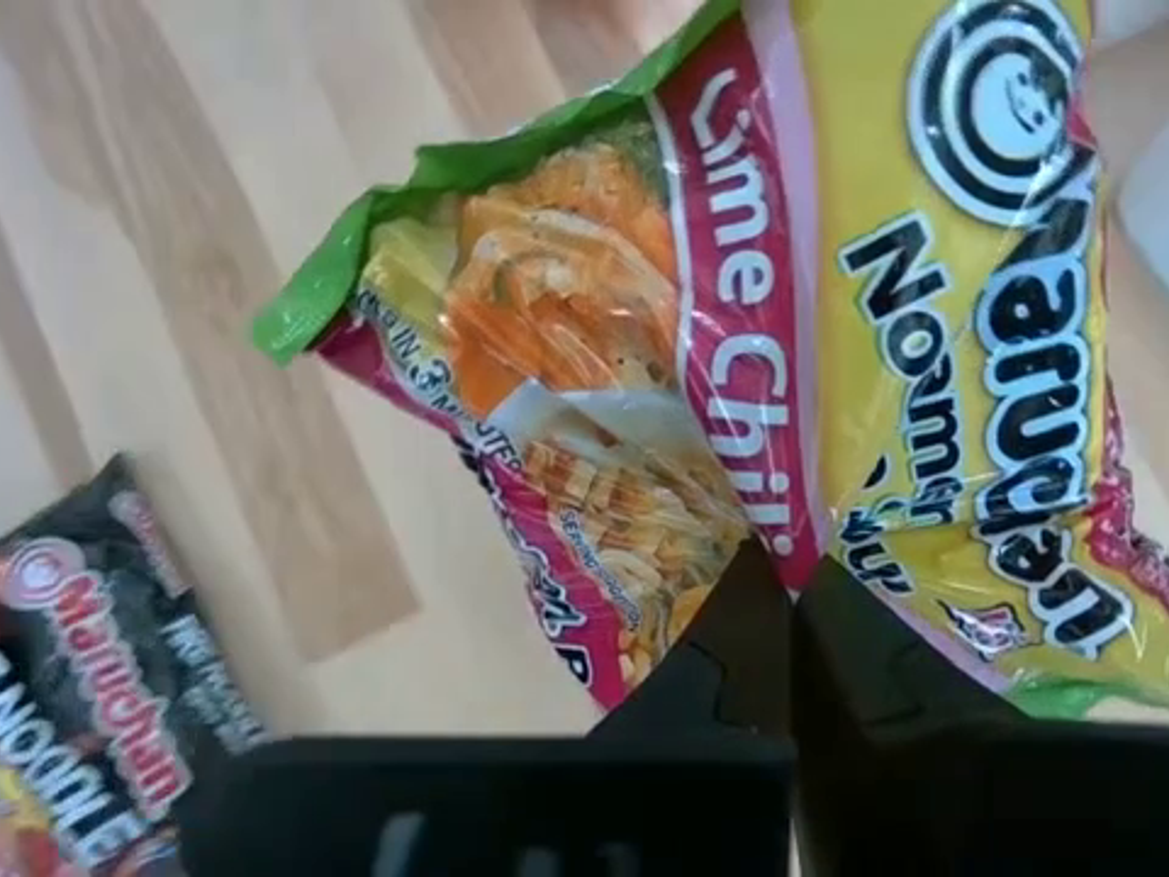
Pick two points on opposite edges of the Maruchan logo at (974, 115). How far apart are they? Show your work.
Actual span ≈ 1.8 cm
Edge pixels: (908, 125), (1070, 103)
Apparent span = √((1070 − 908)² + (125 − 103)²) = 163 px
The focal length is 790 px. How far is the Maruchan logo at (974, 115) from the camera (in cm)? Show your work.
Depth = focal length × actual span / apparent span = 790 × 1.8 / 163 = 8.7 cm
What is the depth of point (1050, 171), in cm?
8.3
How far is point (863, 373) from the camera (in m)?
0.09
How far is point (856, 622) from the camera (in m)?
0.08
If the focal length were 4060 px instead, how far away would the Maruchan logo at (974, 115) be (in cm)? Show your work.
Depth = focal length × actual span / apparent span = 4060 × 1.8 / 163 = 44.8 cm
